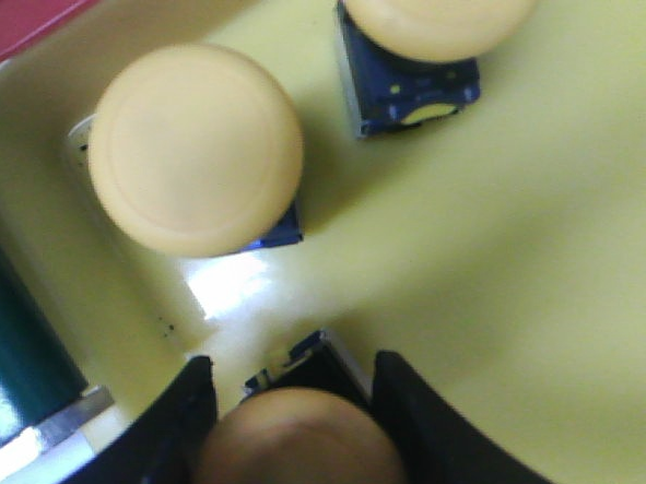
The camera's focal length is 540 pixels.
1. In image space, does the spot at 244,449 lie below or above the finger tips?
below
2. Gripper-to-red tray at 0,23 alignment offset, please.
8.1 cm to the left, 7.7 cm up
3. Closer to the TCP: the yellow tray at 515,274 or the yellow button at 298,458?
the yellow button
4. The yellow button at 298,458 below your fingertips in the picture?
yes
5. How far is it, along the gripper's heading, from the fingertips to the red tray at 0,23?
5.8 cm
